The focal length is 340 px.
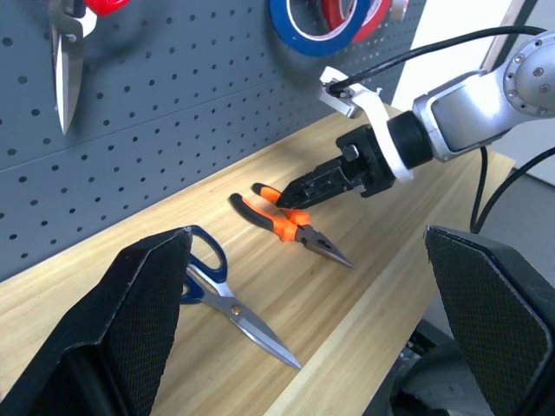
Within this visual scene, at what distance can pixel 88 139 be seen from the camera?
0.30m

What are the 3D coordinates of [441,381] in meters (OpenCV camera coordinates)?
(0.217, 0.223, 0.440)

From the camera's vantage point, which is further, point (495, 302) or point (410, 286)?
point (410, 286)

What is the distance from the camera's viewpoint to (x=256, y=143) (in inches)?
19.81

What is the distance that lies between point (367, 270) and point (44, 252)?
12.69 inches

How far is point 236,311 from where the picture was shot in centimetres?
30.2

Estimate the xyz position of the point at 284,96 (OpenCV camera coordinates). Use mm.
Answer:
(13, -169, 500)

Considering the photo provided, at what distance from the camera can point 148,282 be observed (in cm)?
7.4

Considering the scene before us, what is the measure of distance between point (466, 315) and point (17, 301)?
0.34 m

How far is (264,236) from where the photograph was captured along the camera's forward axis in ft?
1.23

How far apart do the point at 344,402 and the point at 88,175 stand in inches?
12.00

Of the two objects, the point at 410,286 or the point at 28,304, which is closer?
the point at 28,304

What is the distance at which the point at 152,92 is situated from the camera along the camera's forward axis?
328mm

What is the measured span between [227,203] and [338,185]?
137mm

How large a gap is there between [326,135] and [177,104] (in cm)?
26.1

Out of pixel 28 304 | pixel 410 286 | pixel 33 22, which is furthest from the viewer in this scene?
pixel 410 286

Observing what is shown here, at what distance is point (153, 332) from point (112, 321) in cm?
1.6

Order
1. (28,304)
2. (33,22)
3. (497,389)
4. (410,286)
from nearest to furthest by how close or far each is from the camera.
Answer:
(497,389)
(33,22)
(28,304)
(410,286)

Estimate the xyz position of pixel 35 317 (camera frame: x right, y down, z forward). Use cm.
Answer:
(-20.1, 8.9, 28.1)

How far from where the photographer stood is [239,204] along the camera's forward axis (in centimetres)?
39.2

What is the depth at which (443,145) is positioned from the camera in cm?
27.9

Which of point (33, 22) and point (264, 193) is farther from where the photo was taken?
point (264, 193)

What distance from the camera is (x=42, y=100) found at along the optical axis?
25.6 cm
